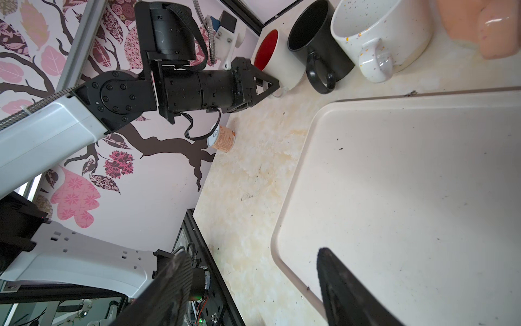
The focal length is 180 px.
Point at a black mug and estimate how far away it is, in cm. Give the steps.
Location: (312, 43)
Endpoints: (302, 13), (342, 77)
Apparent size = sqrt((342 - 302)^2 + (77 - 13)^2) = 75 px
Physical size ≈ 12.3 cm
Distance = focal length * physical size / apparent size = 180 * 12.3 / 75 = 29.5 cm
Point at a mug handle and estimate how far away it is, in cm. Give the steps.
Location: (323, 88)
Endpoints: (306, 60), (332, 90)
Apparent size = sqrt((332 - 306)^2 + (90 - 60)^2) = 40 px
Physical size ≈ 6.3 cm
Distance = focal length * physical size / apparent size = 180 * 6.3 / 40 = 28.4 cm
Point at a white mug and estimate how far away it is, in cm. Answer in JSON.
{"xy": [382, 32], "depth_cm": 19.4}
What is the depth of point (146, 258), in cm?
36.2
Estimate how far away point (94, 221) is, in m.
0.585
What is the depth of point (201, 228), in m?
0.583
